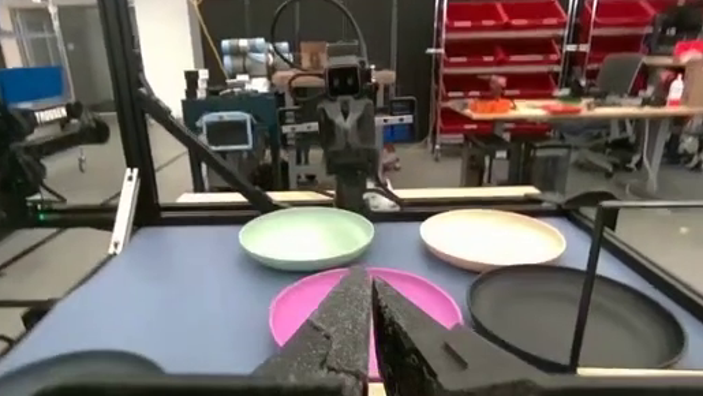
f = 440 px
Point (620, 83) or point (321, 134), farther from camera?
point (620, 83)
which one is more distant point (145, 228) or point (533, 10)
point (533, 10)
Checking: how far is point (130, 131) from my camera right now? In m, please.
0.7 metres
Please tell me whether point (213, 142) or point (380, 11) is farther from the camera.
point (380, 11)
